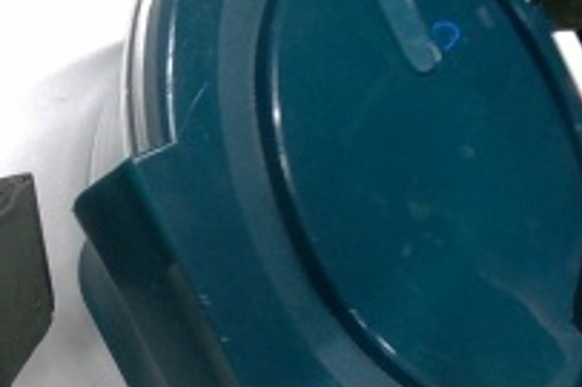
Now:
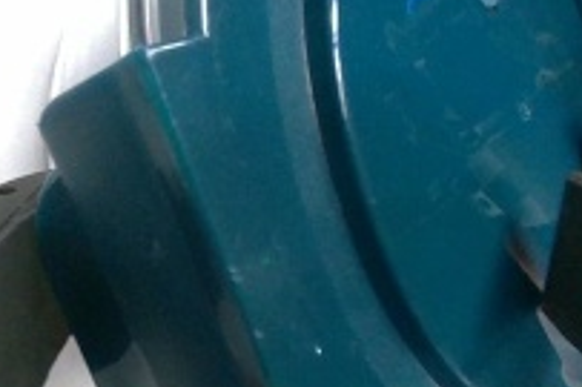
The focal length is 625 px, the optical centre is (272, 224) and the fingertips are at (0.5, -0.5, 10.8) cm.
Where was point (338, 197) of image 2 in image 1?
[289, 239]
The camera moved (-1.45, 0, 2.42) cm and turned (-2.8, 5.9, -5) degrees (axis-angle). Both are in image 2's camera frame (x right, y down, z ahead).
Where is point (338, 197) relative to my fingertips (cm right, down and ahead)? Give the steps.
Match in image 1: (289, 239)
Lens distortion: small
Corrected for the turn = (289, 239) rotated by (2.8, -5.9, 5) degrees = (225, 207)
Shift in x = 225 − 338 = -113 px
Pixels from centre = 225 − 272 = -47 px
Depth = (focal length × move right − pixels from centre × move ahead) / shift = (625 × (-1.45) − (-47) × 2.42) / (-113) = (-906.25 − (-113.74)) / (-113) = -792.51 / (-113) = 7.0 cm
Right of the camera = (x − centre x) × depth / focal length = (338 − 272) × 7.0 / 625 = 0.7 cm
Down from the camera = (y − centre y) × depth / focal length = (197 − 224) × 7.0 / 625 = -0.3 cm
Offset = (right, down, depth) − fingertips = (0.7, -0.3, 7.0) − (0.5, -0.5, 10.8) = (0.2, 0.2, -3.8) cm
Between the fingers? maybe
